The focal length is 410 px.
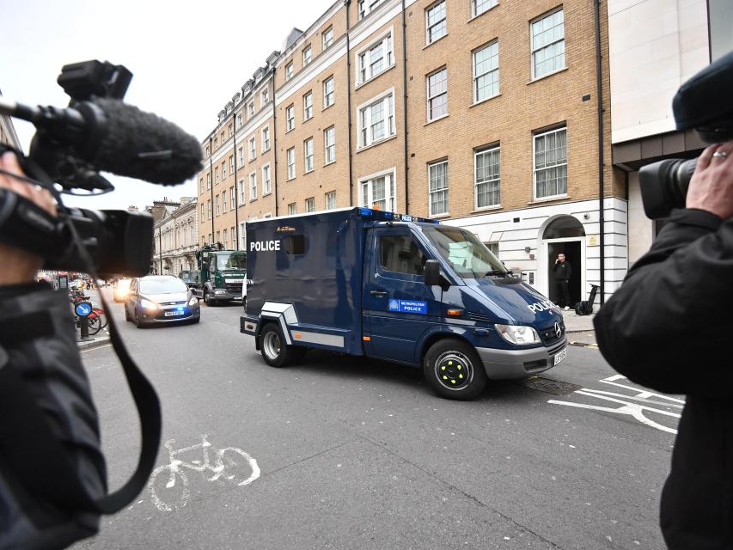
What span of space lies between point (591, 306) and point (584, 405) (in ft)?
28.5

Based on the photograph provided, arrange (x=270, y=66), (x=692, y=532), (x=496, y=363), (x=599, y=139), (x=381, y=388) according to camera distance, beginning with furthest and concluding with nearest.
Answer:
(x=270, y=66)
(x=599, y=139)
(x=381, y=388)
(x=496, y=363)
(x=692, y=532)

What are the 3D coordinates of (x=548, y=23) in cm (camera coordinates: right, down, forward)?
(592, -815, 1298)

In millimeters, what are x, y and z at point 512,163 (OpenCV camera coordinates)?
(5103, -3876, 13997)

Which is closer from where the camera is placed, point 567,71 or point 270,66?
point 567,71

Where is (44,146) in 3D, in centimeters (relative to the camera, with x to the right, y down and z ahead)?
(-85, -34, 112)

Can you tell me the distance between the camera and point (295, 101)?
26.8 meters

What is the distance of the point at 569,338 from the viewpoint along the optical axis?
915 cm

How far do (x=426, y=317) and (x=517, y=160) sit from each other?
35.3 ft

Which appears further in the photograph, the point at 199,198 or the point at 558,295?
the point at 199,198

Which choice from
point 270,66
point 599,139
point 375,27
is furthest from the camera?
point 270,66

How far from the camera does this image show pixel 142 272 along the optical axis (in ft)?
4.49

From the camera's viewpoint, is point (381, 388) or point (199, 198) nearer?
point (381, 388)

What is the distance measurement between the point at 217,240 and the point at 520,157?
34.5 metres

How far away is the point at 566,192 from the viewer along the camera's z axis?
12.7 meters

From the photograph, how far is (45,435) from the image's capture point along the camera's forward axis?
863mm

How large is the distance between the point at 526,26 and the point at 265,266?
41.1 feet

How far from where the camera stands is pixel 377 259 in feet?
18.7

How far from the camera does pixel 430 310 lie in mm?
5086

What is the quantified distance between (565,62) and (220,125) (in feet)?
117

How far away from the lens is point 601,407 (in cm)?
449

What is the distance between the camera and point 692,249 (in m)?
0.91

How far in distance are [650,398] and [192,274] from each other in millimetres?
25062
